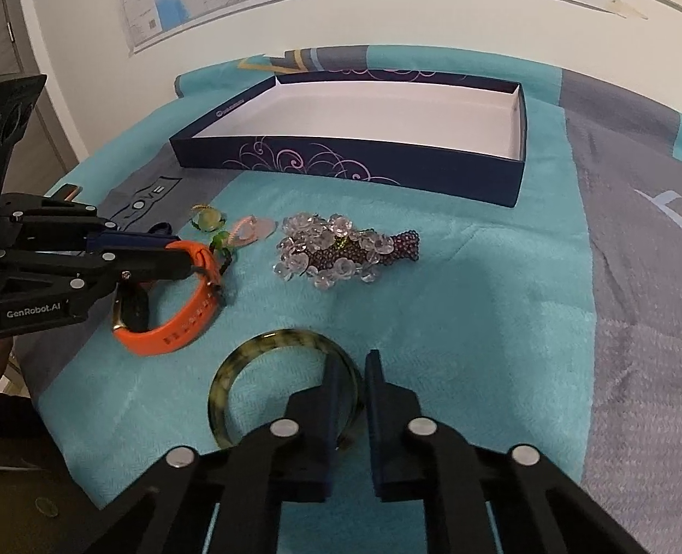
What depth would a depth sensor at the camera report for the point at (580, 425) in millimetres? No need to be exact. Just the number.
93
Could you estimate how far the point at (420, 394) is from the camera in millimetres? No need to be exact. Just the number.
117
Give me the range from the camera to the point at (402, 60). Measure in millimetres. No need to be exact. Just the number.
363
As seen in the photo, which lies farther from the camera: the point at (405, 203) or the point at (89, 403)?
point at (405, 203)
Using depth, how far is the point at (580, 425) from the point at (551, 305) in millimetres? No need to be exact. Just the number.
57
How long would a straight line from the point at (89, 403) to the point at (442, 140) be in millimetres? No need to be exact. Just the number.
299
